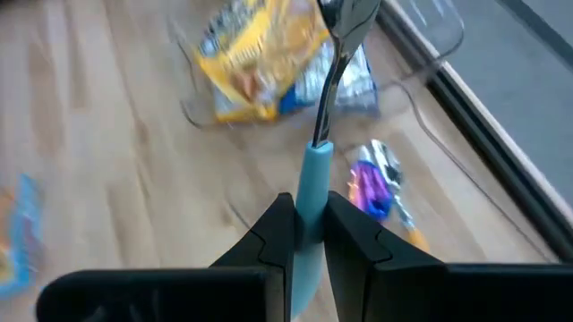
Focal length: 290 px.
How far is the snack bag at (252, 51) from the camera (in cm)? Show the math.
True span ~ 10.4 cm
Edges: (209, 23), (294, 79)
Apparent span = sqrt((294 - 209)**2 + (79 - 23)**2) = 102 px
Depth = focal length * true span / apparent span = 290 * 10.4 / 102 = 29.6 cm
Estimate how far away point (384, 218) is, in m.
0.292
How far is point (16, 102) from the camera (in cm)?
42.2
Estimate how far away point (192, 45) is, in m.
0.418
